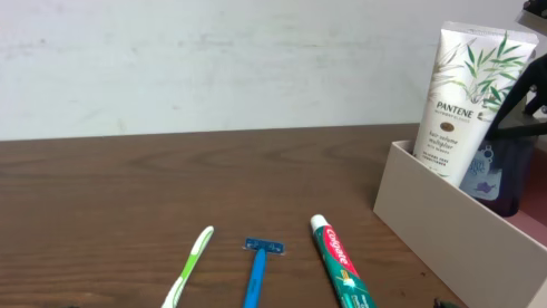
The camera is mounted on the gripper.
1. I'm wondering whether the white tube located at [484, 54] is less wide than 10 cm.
yes
